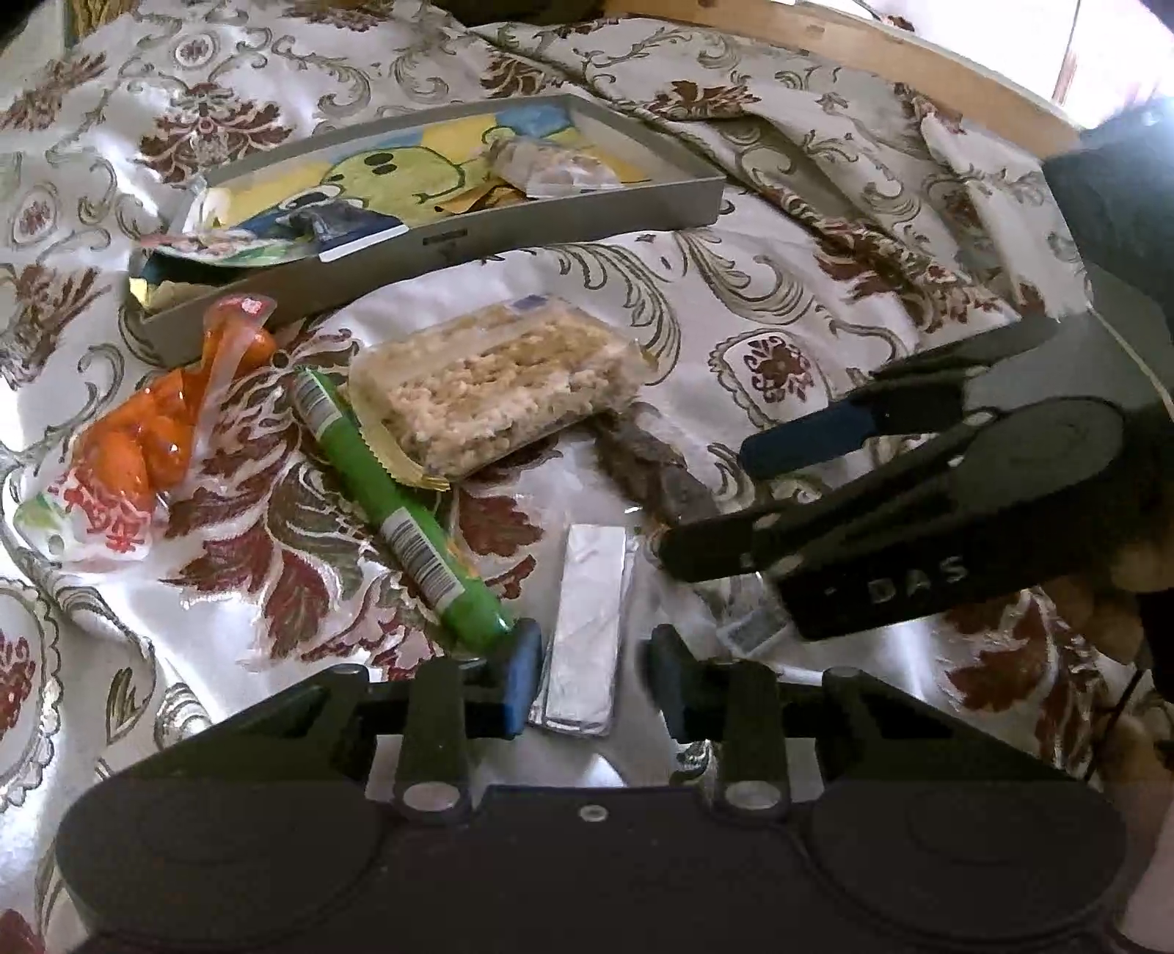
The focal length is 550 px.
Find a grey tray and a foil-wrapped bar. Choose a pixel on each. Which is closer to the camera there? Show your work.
Grey tray: pixel (588, 213), depth ≈ 27.0 cm
Foil-wrapped bar: pixel (588, 624), depth ≈ 16.1 cm
Comparison: 16.1 < 27.0
Answer: foil-wrapped bar
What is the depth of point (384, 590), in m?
0.158
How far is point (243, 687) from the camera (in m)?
0.122
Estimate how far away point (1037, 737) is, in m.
0.133
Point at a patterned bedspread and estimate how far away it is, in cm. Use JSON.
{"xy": [844, 309], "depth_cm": 28.6}
